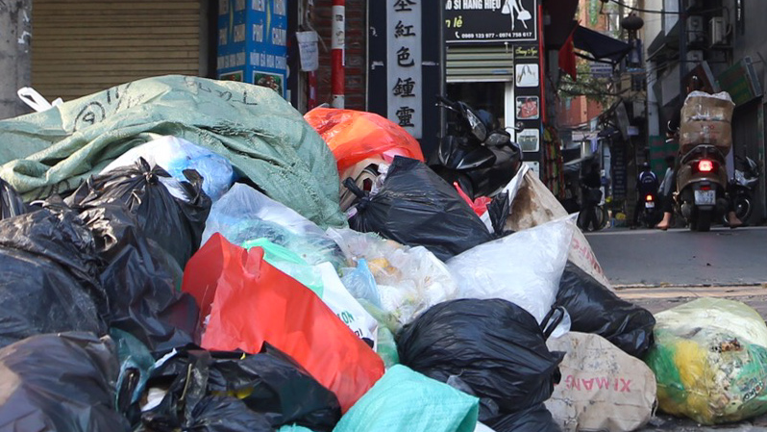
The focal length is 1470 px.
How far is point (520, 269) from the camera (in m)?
4.34
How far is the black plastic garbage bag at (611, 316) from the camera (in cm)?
448.0
